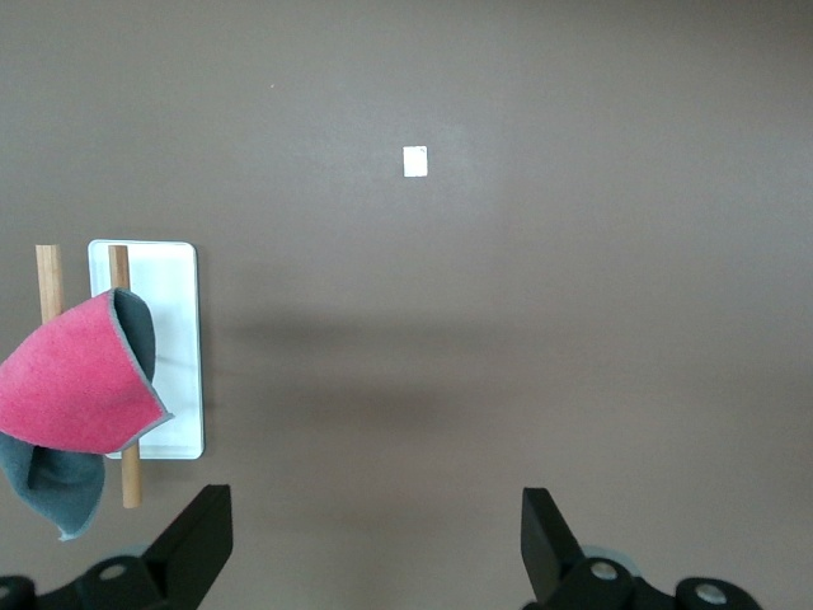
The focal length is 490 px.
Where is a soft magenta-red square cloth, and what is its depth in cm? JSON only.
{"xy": [78, 393], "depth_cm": 36.3}
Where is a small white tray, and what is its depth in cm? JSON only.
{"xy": [161, 266], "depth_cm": 50.7}
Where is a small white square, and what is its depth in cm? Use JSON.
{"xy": [416, 165], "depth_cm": 51.4}
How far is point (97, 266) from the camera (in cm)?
50.3
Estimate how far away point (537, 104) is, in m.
0.51
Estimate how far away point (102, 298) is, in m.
0.38
